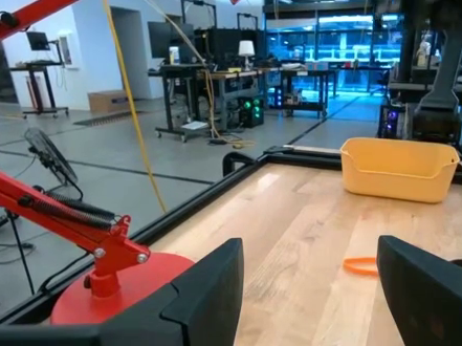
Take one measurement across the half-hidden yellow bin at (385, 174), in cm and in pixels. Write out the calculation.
Actual size ≈ 18.6 cm
Edges: (341, 163), (452, 175)
Size in pixels = √((452 − 341)² + (175 − 163)²) = 112 px
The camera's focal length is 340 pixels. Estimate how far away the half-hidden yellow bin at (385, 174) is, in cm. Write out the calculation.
Distance = focal length × actual size / size in pixels = 340 × 18.6 / 112 = 56.5 cm
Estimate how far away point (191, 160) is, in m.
3.73
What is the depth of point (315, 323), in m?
0.33
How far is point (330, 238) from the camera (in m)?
0.48
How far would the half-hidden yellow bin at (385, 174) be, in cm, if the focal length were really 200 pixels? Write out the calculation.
Distance = focal length × actual size / size in pixels = 200 × 18.6 / 112 = 33.2 cm
